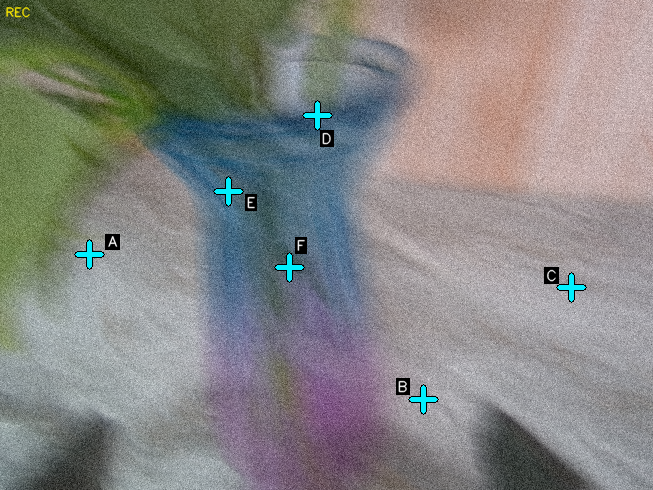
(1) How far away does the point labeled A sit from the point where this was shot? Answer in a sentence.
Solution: The camera depth at the point labeled A is 39.0 cm.
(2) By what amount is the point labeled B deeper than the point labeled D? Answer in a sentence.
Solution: Along the optical axis, the point labeled B is offset behind the point labeled D by 18.0 cm.
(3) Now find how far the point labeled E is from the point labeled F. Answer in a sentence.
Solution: A straight line from the point labeled F to the point labeled E would be 4.1 cm long.
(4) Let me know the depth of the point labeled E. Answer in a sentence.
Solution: Measured from the camera, the point labeled E is 11.9 cm away.
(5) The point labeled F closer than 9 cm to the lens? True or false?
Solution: False
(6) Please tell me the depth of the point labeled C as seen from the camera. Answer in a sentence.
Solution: In this image, the depth of the point labeled C is roughly 35.1 cm.
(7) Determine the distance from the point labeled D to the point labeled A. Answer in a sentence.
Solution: distance from the point labeled D to the point labeled A is roughly 39.3 cm
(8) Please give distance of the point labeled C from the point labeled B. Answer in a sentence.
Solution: Taking depth into account, the point labeled C and the point labeled B are 17.7 cm apart.
